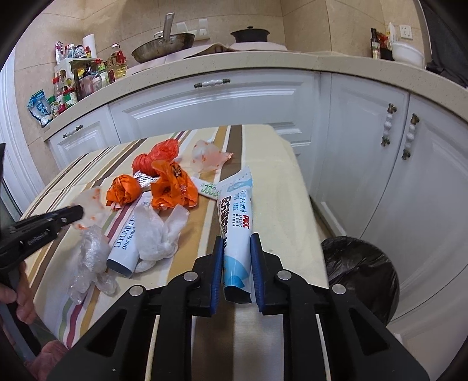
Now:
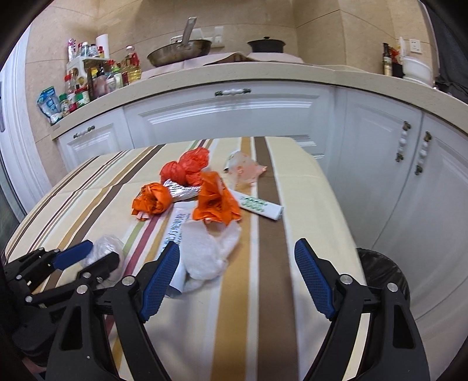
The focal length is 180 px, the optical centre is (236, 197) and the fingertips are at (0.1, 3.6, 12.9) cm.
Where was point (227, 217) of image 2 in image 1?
[177, 202]
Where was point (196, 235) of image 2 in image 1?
[142, 219]
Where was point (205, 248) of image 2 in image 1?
[148, 231]
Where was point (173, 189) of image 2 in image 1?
[142, 180]
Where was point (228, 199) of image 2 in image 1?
[178, 185]
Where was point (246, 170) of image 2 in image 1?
[209, 157]
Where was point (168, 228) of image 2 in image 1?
[131, 215]
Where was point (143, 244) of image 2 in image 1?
[113, 231]
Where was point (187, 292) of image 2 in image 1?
[139, 272]
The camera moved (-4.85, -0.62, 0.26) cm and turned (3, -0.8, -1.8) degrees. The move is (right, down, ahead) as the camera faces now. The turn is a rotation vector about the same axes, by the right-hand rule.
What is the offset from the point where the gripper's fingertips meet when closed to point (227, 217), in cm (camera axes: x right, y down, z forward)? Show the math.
Match in image 1: (177, 202)
Lens distortion: small
With the camera's turn undone = (177, 202) rotated by (-3, 0.8, 1.8) degrees = (179, 210)
Disparity in x = 179 - 227 = -48 px
Pixels from centre = 179 - 236 = -57 px
Depth = (focal length × move right - pixels from centre × move ahead) / disparity = (180 × (-4.85) - (-57) × 0.26) / (-48) = (-873 - (-14.82)) / (-48) = -858.18 / (-48) = 17.9 cm
Right of the camera = (x - centre x) × depth / focal length = (227 - 236) × 17.9 / 180 = -0.9 cm
Down from the camera = (y - centre y) × depth / focal length = (217 - 197) × 17.9 / 180 = 2.0 cm
From the fingertips = (right, down, depth) - fingertips = (-0.9, 2.0, 17.9) - (0.1, 3.6, 12.9) = (-1.0, -1.6, 5.0) cm
Would closing now pinch that exact spot? no
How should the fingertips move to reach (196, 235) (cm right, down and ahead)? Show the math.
Match in image 1: (142, 219)
Lens distortion: too large to triangulate
Depth ≈ 14.0 cm
Right of the camera ≈ -3.2 cm
Down from the camera ≈ 3.1 cm
From the fingertips = (right, down, depth) - fingertips = (-3.2, 3.1, 14.0) - (0.1, 3.6, 12.9) = (-3.3, -0.5, 1.1) cm
Would closing now pinch that exact spot? maybe
